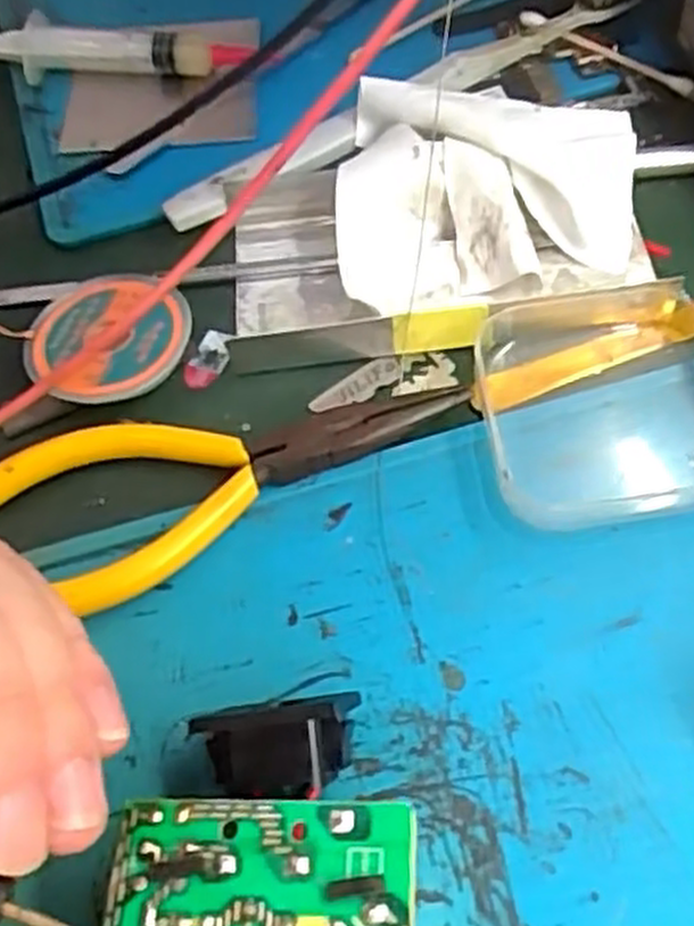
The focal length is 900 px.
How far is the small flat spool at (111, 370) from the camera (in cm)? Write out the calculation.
Endpoints: (24, 342), (189, 342)
Physical size ≈ 4.6 cm
Size in the image = 189 − 24 = 165 px
Distance = focal length × physical size ÷ size in the image = 900 × 4.6 ÷ 165 = 25.1 cm
